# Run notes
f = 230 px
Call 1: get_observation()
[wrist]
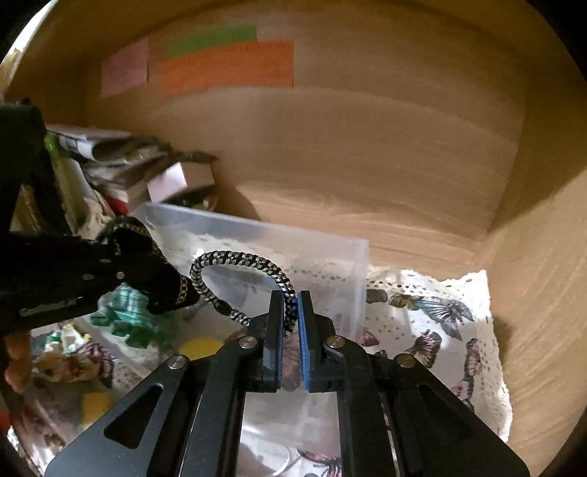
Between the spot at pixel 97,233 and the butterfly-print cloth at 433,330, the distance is 46.7 centimeters.
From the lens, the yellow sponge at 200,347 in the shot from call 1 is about 15.1 centimeters away.
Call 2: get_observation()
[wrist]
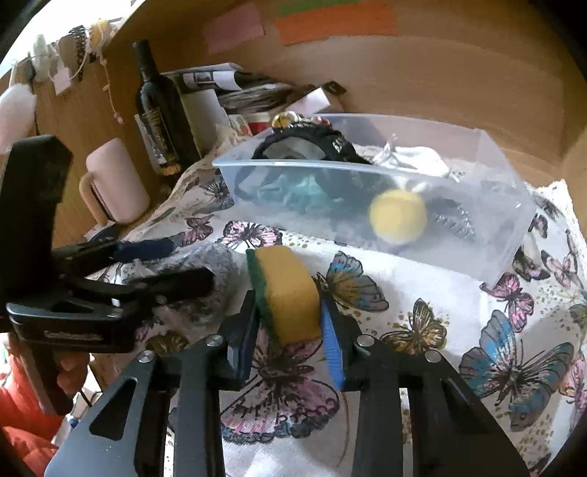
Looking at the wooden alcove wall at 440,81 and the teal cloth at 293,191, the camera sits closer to the teal cloth.
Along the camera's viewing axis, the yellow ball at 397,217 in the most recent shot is 13.7 centimeters out.
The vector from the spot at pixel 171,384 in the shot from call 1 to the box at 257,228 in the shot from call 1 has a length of 16.8 centimeters.
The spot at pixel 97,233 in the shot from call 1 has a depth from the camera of 26.2 centimeters.
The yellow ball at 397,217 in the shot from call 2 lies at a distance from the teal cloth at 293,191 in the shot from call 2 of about 8.0 centimeters.
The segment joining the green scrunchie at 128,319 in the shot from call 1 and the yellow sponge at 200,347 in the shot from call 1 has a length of 7.7 centimeters.
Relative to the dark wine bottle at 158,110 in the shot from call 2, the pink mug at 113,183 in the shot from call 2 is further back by 4.0 centimeters.
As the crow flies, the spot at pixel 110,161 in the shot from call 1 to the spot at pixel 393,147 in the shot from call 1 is 37.2 centimeters.
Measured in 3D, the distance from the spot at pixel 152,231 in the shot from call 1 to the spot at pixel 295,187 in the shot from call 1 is 20.2 centimeters.
